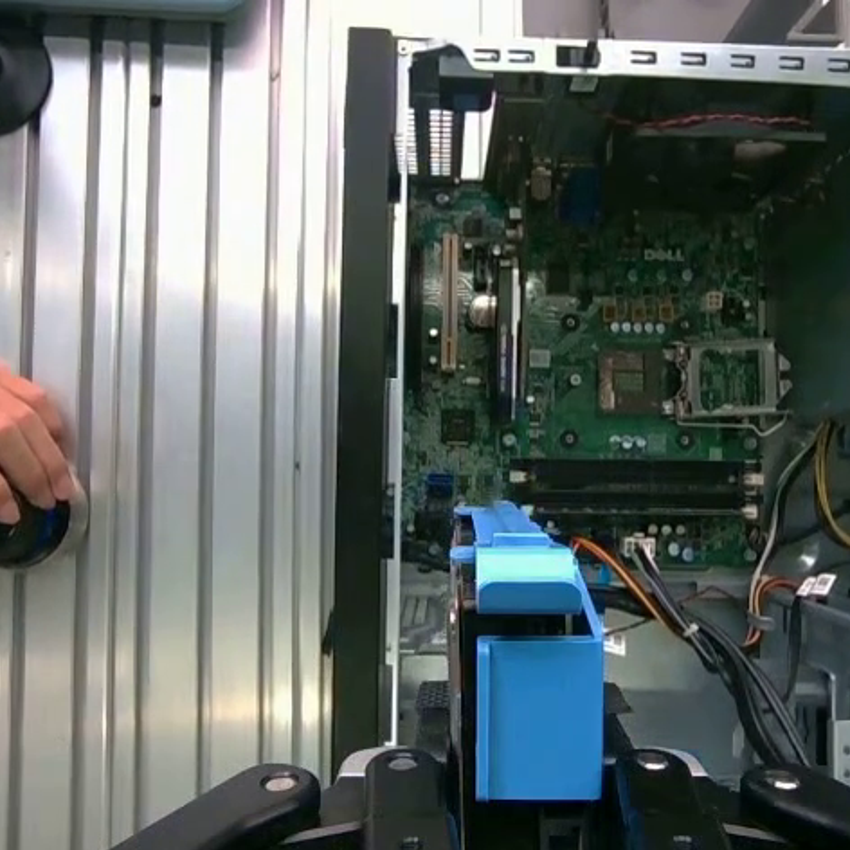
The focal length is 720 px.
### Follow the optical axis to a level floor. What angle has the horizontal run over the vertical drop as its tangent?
Approximately 4 degrees.

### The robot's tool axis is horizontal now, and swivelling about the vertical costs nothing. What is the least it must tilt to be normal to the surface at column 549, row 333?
Approximately 89 degrees.

